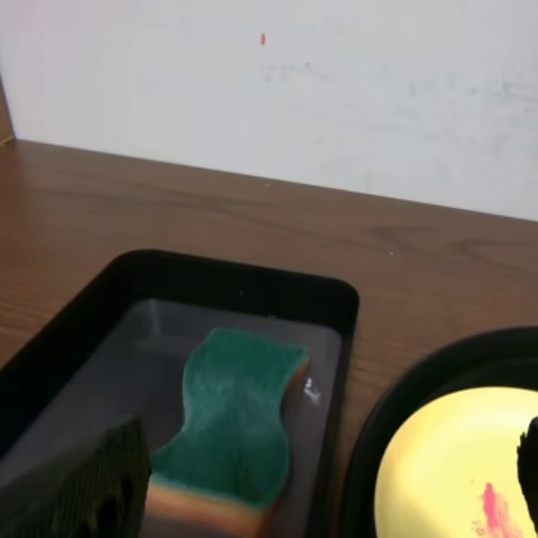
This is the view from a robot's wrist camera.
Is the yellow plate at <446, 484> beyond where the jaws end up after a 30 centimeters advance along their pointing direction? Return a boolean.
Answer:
False
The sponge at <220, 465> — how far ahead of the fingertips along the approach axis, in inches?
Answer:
4.0 inches
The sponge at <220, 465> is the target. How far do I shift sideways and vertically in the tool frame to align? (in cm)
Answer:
Left: 5.6 centimeters, then down: 12.0 centimeters
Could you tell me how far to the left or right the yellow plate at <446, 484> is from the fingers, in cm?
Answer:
Right: 6.2 centimeters
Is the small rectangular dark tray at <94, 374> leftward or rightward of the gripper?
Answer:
Left
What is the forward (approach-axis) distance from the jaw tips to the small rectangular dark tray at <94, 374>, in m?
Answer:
0.186 meters
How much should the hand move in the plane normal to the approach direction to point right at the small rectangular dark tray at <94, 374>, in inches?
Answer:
Left: 6.3 inches, then down: 5.2 inches
